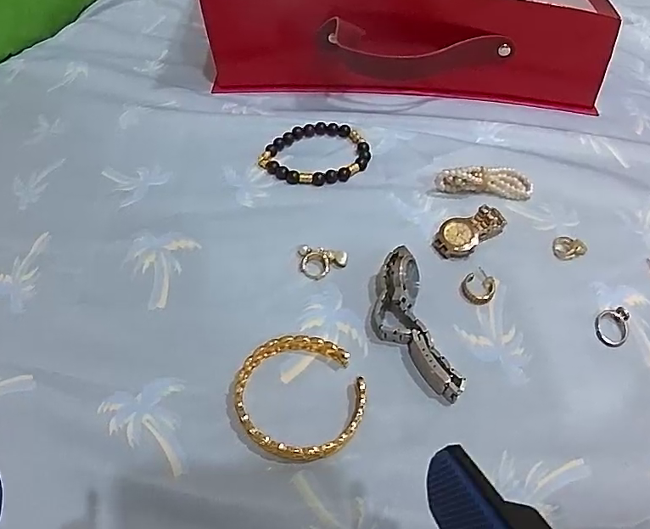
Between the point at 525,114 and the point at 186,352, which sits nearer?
the point at 186,352

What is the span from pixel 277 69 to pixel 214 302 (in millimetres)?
213

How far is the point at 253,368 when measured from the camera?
234mm

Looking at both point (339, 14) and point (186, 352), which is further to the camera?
point (339, 14)

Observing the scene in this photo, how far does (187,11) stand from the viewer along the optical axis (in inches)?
19.48

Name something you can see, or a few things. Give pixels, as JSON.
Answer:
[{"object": "gold bangle", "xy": [299, 399]}]

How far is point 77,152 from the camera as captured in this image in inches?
13.80

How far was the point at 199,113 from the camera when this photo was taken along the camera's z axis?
37.5cm

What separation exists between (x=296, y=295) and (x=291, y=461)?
0.087 meters

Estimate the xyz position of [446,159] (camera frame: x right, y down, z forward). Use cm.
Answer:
(8.2, -6.9, 33.5)

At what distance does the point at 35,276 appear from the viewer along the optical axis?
0.884ft

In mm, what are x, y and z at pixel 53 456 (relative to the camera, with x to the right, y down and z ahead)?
(-119, 86, 199)

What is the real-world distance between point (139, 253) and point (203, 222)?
4.1 centimetres

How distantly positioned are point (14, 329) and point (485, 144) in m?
0.320

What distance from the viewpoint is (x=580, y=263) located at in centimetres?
28.1

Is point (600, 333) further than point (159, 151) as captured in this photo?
No

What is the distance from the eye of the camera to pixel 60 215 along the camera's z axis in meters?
0.303

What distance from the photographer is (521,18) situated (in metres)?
0.336
